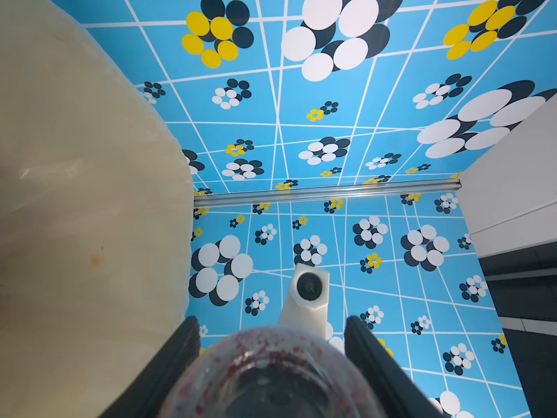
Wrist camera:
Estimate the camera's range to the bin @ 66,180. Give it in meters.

0.204

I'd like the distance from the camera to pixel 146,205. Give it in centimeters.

24.0

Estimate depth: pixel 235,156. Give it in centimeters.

65.3

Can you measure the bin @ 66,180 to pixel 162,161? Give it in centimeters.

8.4

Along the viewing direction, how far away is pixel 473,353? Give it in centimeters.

67.5

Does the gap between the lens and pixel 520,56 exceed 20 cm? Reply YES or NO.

YES.

